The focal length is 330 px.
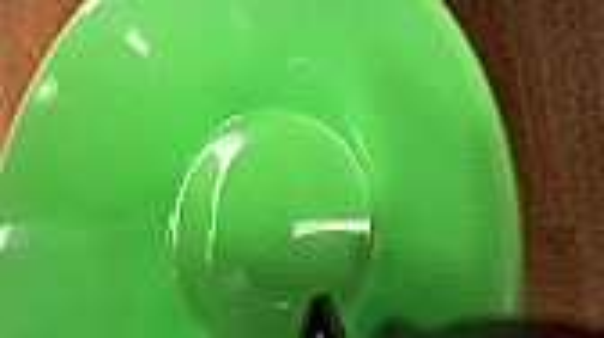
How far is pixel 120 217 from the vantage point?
0.19 meters

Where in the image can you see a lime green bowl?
(271, 181)

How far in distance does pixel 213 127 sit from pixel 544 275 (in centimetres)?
17.4

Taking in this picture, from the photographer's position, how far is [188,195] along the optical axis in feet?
0.67

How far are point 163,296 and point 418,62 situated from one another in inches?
7.48

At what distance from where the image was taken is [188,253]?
0.661 ft

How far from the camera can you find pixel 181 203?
0.672ft

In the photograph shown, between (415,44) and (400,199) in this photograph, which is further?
(400,199)

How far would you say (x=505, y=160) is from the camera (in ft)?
0.21

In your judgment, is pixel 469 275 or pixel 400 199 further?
pixel 400 199

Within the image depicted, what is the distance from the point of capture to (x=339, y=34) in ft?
0.35

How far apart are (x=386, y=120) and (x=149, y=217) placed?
0.16 meters

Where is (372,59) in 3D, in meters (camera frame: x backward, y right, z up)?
(-0.104, 0.023, 0.035)

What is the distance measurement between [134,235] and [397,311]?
6.17 inches

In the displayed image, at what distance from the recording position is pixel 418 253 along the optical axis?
102 millimetres

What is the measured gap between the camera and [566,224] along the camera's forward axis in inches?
4.11

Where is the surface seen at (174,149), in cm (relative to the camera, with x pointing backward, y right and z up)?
(-19.7, -7.7, 1.2)

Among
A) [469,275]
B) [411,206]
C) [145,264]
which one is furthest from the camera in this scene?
[145,264]
